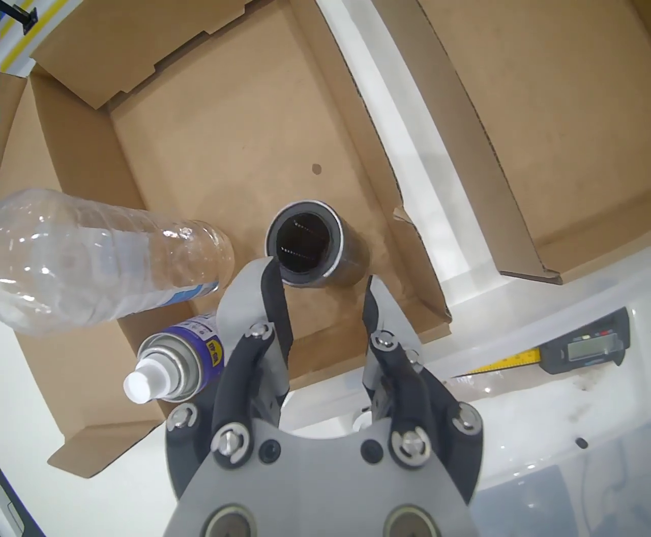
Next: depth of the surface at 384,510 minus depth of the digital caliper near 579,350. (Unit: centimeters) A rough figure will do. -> Approx. -12 cm.
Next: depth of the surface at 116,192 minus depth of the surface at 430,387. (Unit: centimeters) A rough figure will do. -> Approx. 13 cm.
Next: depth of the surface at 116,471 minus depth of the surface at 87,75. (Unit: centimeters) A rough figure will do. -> Approx. 10 cm.
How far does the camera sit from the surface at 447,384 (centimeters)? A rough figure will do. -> Approx. 21 cm.
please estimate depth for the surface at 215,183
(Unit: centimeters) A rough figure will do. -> Approx. 22 cm.
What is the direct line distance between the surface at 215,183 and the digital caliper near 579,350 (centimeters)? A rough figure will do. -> Approx. 33 cm.
